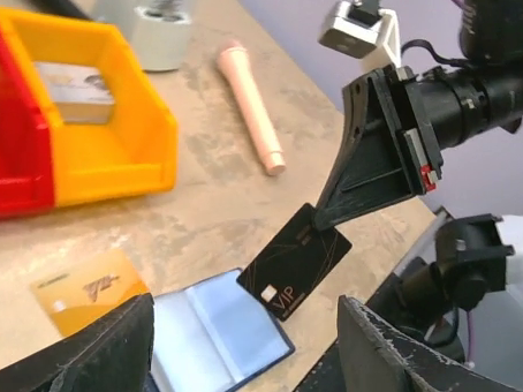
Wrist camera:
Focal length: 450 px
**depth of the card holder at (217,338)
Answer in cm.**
Around 39.7 cm.

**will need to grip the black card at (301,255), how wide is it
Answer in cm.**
Around 5.1 cm.

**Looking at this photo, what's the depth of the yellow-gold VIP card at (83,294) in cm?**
Around 36.3 cm.

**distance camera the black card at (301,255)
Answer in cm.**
Around 35.7 cm.

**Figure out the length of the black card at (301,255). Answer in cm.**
Around 7.9 cm.

